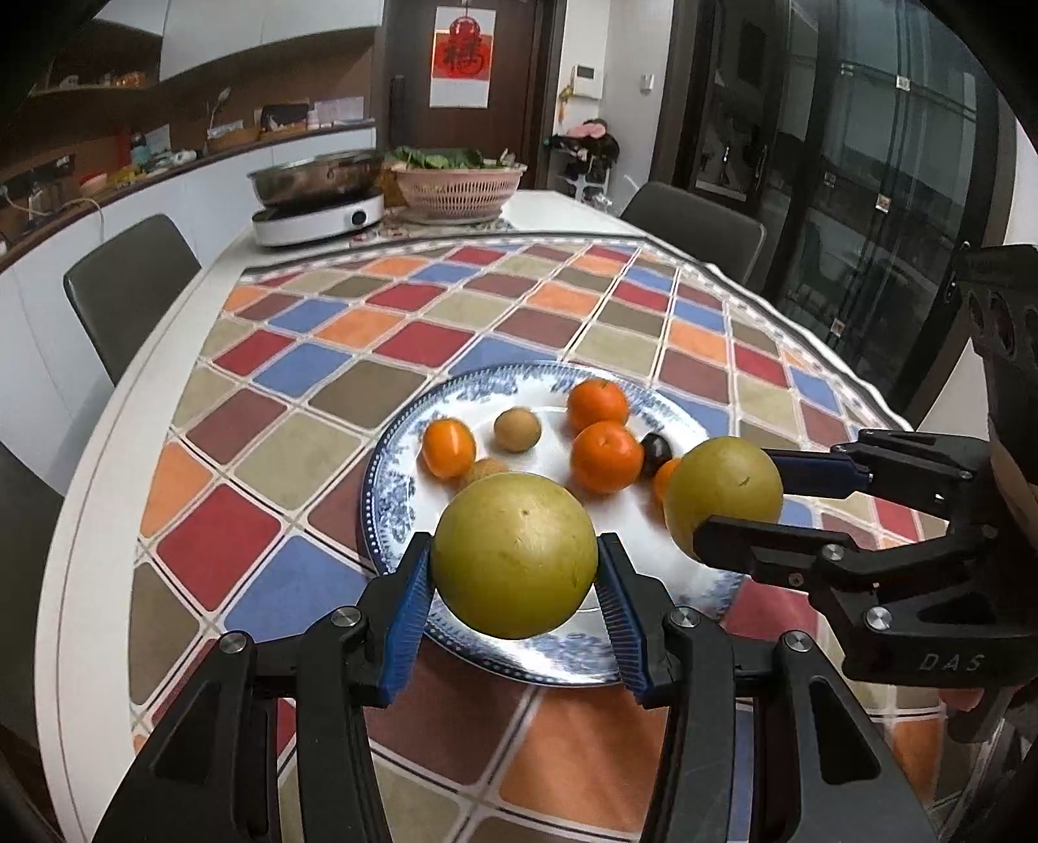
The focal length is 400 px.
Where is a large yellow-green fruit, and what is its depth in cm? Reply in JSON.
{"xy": [513, 543], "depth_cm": 8.9}
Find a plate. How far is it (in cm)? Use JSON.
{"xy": [401, 498], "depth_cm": 20.1}
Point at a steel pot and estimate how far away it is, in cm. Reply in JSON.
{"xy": [329, 177], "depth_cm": 47.0}
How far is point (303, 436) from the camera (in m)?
0.240
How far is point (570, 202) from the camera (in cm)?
89.5
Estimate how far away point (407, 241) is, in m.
0.547
